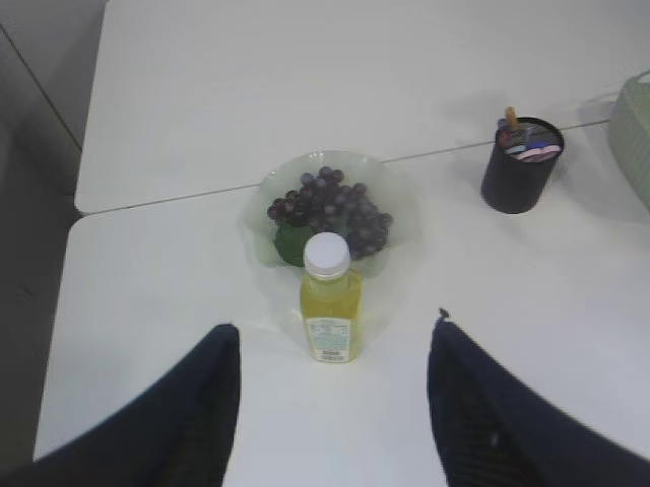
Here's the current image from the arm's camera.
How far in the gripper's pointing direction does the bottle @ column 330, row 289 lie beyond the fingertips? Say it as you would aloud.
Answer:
Three hundred three millimetres.
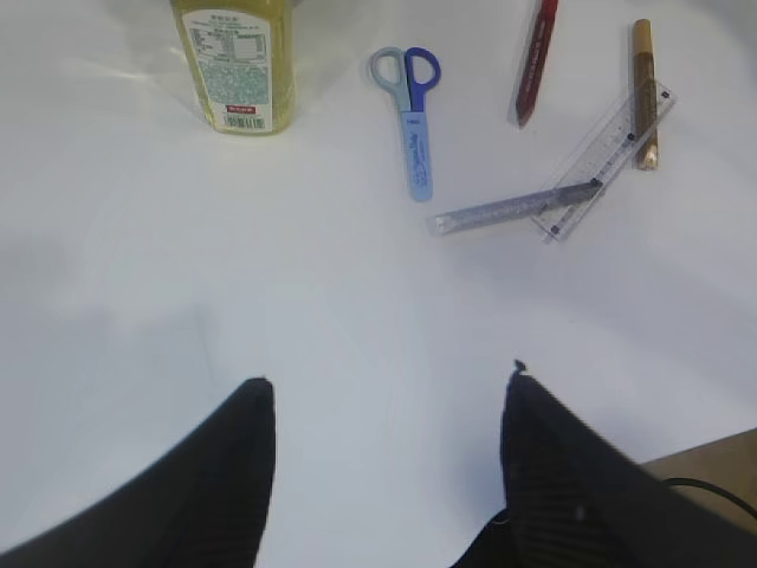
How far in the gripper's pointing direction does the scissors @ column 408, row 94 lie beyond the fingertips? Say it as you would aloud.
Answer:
Three hundred forty-six millimetres.
